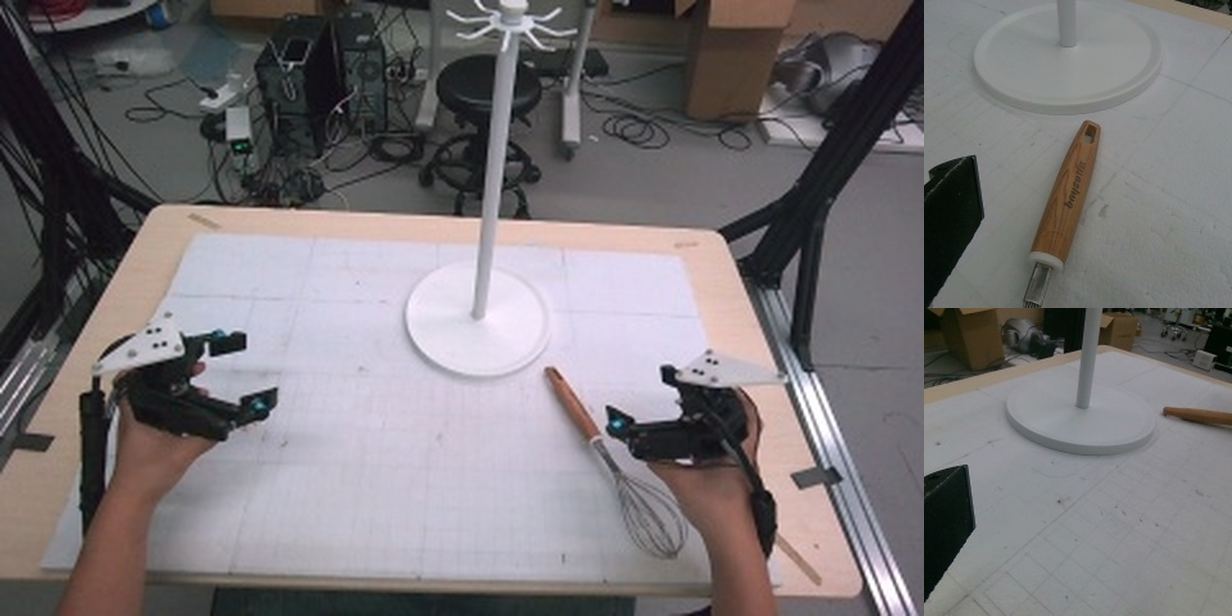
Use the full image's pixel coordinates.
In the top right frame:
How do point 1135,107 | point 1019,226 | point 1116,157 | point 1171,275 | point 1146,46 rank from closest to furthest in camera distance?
point 1171,275 → point 1019,226 → point 1116,157 → point 1135,107 → point 1146,46

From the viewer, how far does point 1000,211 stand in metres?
0.194

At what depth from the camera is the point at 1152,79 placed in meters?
0.277

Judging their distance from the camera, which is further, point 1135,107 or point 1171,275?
point 1135,107

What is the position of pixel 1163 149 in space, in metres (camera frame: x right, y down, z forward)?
(0.069, -0.004, 0.225)

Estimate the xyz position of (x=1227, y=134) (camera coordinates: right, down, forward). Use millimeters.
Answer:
(127, -17, 233)

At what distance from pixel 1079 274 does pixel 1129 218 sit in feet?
0.161

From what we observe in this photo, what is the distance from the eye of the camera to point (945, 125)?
0.247m

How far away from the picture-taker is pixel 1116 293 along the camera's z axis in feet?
0.522

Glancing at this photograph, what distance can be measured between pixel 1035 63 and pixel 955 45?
0.118 m

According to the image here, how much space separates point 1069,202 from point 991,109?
0.133m

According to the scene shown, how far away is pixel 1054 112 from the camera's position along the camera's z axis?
9.92 inches

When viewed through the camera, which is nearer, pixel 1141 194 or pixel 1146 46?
pixel 1141 194

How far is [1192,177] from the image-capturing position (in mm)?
207

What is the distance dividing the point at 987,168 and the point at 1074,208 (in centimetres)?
8.4

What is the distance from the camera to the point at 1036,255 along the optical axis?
0.152 meters

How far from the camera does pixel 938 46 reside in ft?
1.095
